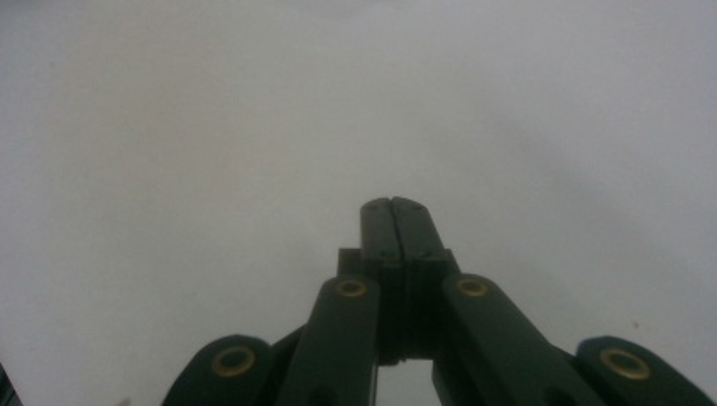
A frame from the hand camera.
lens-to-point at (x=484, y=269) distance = 17 cm
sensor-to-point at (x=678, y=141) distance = 19 cm
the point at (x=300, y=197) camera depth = 18 cm
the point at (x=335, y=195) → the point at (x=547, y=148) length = 11 cm
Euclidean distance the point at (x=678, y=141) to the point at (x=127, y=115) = 29 cm
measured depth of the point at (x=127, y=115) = 20 cm
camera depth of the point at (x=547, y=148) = 19 cm
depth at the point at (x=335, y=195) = 18 cm
